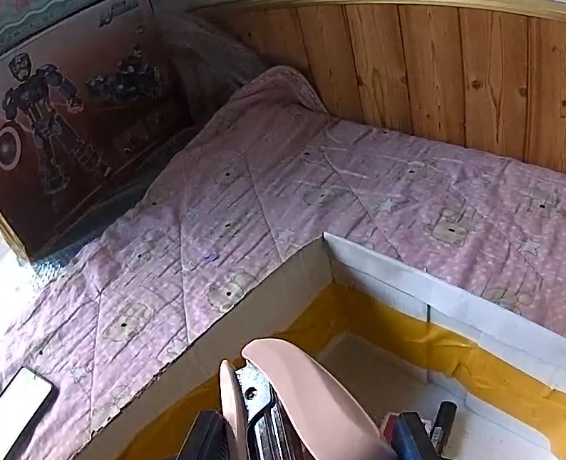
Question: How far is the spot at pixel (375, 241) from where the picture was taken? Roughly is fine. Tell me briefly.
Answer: The depth is 481 millimeters.

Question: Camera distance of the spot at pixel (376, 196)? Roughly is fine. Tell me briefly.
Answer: Close to 546 millimeters.

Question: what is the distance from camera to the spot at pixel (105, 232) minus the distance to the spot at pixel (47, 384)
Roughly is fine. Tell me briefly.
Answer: The spot at pixel (105, 232) is 209 millimeters farther back.

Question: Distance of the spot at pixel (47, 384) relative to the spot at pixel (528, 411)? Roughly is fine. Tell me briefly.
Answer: 480 millimeters or so.

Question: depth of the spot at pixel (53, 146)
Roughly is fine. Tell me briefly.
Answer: 667 millimeters, roughly.

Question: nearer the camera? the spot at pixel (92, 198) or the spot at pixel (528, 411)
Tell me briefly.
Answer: That would be the spot at pixel (528, 411).

